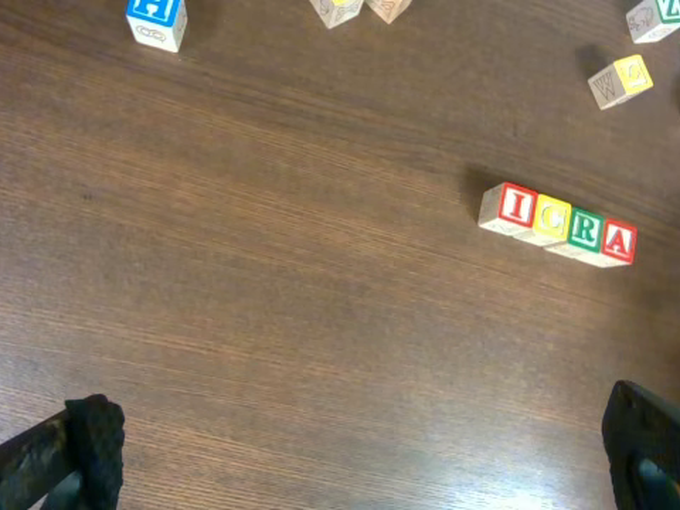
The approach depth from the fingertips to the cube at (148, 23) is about 26.8 centimeters.
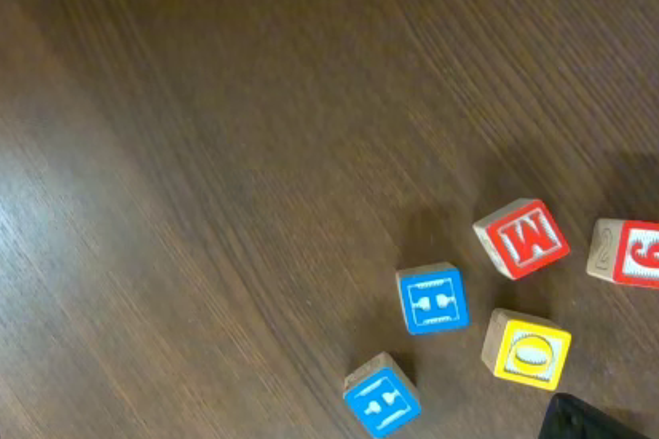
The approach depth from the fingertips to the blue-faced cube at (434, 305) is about 15.4 centimeters.
